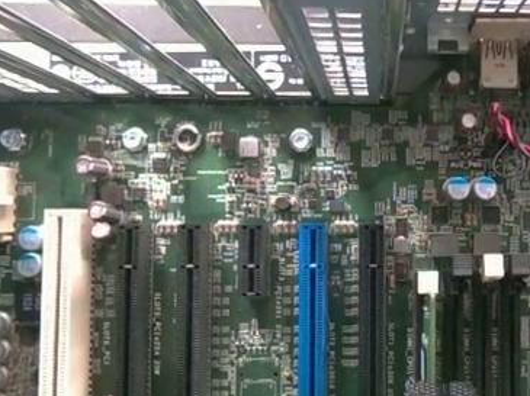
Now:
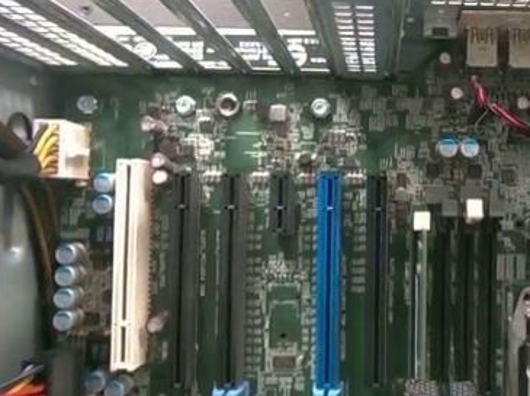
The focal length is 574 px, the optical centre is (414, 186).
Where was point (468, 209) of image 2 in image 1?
[485, 265]
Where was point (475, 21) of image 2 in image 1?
[491, 31]
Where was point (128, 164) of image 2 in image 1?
[59, 215]
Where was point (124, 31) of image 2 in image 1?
[33, 49]
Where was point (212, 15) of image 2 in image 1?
[145, 28]
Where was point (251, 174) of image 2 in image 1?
[217, 223]
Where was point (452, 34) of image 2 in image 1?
[462, 48]
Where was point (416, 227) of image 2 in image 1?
[421, 288]
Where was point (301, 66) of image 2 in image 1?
[276, 88]
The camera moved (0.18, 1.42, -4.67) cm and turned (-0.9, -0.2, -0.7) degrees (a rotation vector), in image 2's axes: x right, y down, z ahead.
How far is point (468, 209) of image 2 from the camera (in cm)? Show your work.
Match in image 1: (485, 265)
Lens distortion: small
Corrected for the turn = (485, 265) rotated by (0.9, 0.2, 0.7) degrees = (486, 257)
Parallax in y = 257 - 209 = 48 px
Pixels from centre = 257 - 186 = 71 px
Depth = (focal length * move down - pixels from centre * move ahead) / parallax = (574 * 1.42 - 71 * (-4.67)) / 48 = (815.08 - (-331.57)) / 48 = 1146.65 / 48 = 23.9 cm
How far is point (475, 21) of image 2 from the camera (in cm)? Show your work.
Match in image 1: (491, 31)
Lens distortion: small
Corrected for the turn = (491, 31) rotated by (0.9, 0.2, 0.7) degrees = (495, 22)
Parallax in x = 495 - 475 = 20 px
Pixels from centre = 495 - 414 = 81 px
Depth = (focal length * move right - pixels from centre * move ahead) / parallax = (574 * 0.18 - 81 * (-4.67)) / 20 = (103.32 - (-378.27)) / 20 = 481.59 / 20 = 24.1 cm
